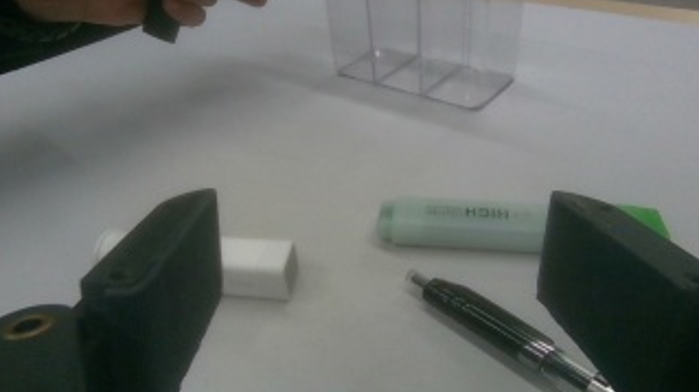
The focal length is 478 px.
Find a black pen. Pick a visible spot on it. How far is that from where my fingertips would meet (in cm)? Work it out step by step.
Where the fingertips would meet: pixel (374, 214), depth ≈ 11.2 cm
Black pen: pixel (509, 336), depth ≈ 17.3 cm
Ahead = object depth − fingertip depth = 17.3 − 11.2 = 6.1 cm
Right of the fingertips ≈ 5.4 cm
Down from the fingertips ≈ 4.8 cm
Straight-line distance = √(ahead² + right² + down²) = √(6.1² + 5.4² + 4.8²) = 9.5 cm
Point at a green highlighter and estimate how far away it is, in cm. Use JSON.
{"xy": [465, 224], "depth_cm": 21.4}
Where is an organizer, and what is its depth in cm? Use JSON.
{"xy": [421, 23], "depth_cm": 29.9}
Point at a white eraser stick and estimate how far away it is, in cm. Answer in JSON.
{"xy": [257, 266], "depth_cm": 20.0}
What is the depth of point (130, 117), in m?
0.368
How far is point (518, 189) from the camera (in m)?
0.248
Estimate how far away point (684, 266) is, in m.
0.069
